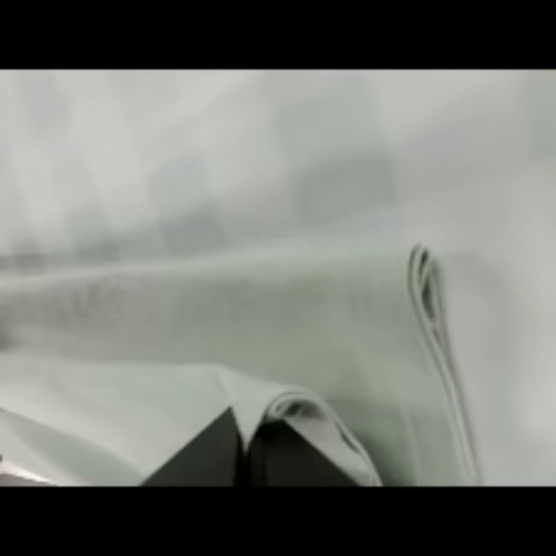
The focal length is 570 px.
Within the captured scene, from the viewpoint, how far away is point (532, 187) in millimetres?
147

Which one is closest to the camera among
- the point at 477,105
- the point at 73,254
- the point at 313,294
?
the point at 477,105

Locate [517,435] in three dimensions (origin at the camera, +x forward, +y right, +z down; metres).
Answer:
(0.176, 0.085, 0.039)

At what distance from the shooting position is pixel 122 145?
0.254m

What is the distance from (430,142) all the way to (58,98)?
18.9 centimetres

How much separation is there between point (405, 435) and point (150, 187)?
0.487ft

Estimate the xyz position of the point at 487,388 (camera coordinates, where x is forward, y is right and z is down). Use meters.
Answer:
(0.177, 0.076, 0.025)

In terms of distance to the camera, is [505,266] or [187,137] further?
[187,137]

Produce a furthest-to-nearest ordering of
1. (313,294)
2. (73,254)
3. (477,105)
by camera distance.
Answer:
1. (73,254)
2. (313,294)
3. (477,105)

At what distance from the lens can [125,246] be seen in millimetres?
282

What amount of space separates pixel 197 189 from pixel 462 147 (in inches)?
4.34

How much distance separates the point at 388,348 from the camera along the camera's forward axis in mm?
192

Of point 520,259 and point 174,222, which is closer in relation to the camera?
point 520,259

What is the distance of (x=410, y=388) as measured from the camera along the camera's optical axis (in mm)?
190

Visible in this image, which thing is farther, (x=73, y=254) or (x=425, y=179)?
(x=73, y=254)

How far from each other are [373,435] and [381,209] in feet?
0.263

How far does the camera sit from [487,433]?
0.182 m

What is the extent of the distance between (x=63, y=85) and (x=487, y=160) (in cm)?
19.9

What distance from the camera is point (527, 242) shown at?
0.153m

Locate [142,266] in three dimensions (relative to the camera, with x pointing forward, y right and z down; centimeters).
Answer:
(27.3, -4.7, -2.0)

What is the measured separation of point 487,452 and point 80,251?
0.226 m

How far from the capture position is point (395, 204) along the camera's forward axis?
17.5 centimetres

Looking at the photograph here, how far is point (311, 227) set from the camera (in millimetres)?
200
